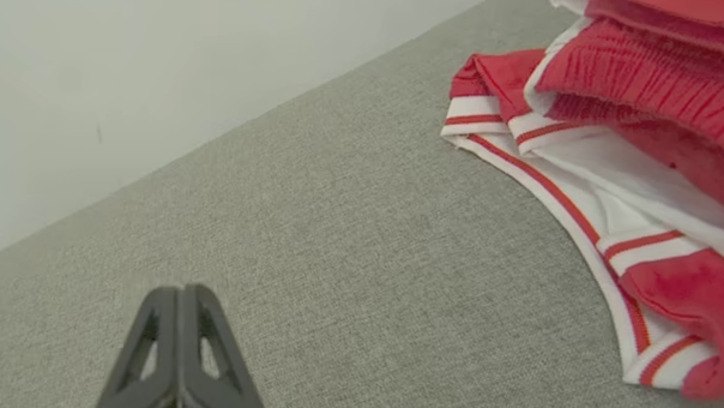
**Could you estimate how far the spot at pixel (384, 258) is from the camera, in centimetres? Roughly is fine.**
The depth is 25 cm.

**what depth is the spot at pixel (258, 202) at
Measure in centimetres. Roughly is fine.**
I'd say 32 cm.

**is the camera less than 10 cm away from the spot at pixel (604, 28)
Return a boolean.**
False

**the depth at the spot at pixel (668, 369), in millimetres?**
177 mm.

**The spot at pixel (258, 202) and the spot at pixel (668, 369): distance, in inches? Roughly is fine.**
roughly 8 in

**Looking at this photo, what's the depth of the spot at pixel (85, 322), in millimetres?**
283 mm, roughly.

